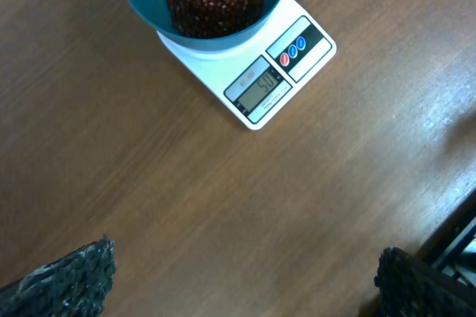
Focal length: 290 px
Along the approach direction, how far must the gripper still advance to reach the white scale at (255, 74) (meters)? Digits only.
0.287
